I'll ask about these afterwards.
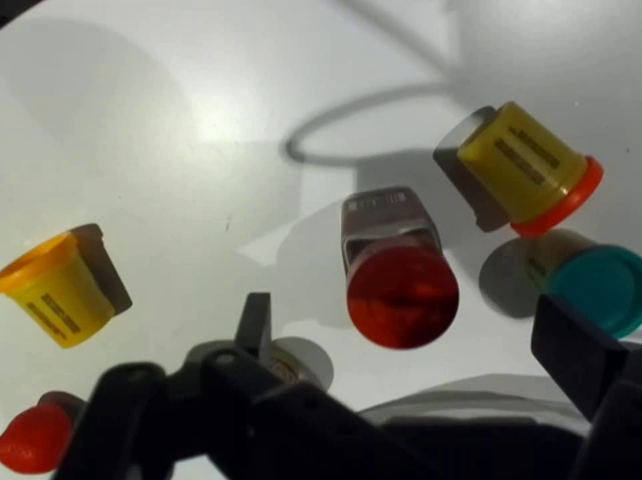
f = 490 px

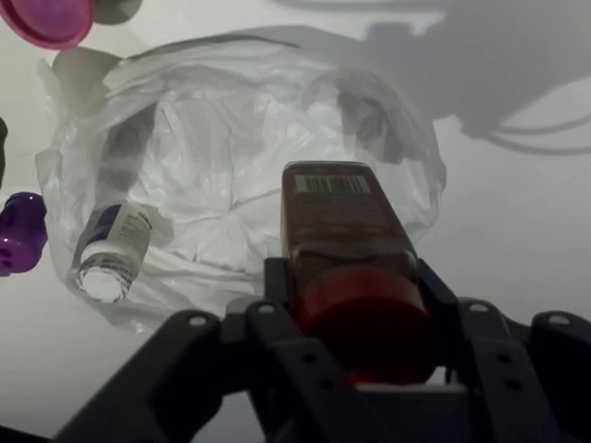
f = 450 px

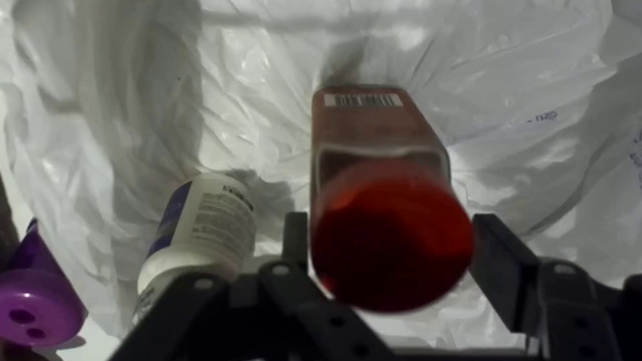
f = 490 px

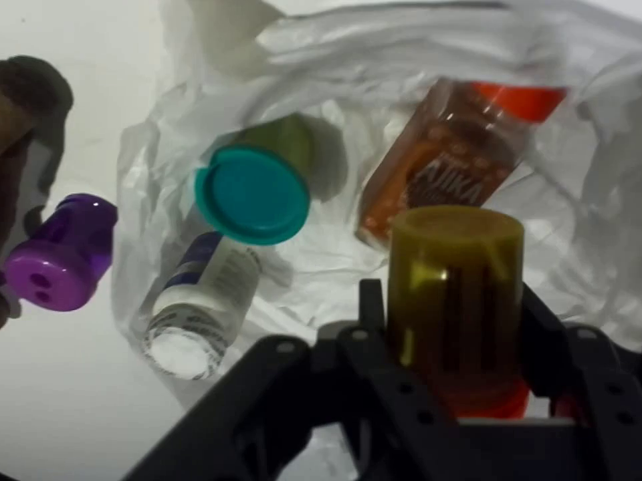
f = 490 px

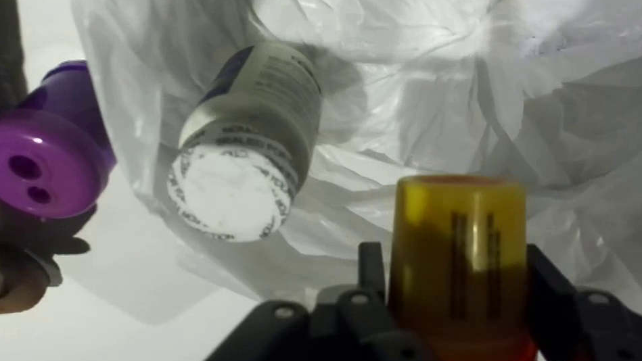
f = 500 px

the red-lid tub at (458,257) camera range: 14 cm
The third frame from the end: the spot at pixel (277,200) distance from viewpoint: 24 cm
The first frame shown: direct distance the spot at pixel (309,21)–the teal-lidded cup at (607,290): 21 cm
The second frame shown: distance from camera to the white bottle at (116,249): 33 cm
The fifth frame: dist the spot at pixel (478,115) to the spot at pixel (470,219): 9 cm
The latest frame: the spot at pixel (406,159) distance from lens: 23 cm
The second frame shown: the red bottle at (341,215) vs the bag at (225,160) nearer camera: the red bottle
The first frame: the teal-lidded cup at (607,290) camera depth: 25 cm
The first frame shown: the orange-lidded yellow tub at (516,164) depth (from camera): 24 cm
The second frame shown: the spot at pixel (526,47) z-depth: 32 cm
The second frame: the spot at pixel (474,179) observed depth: 40 cm
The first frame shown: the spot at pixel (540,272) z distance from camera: 27 cm
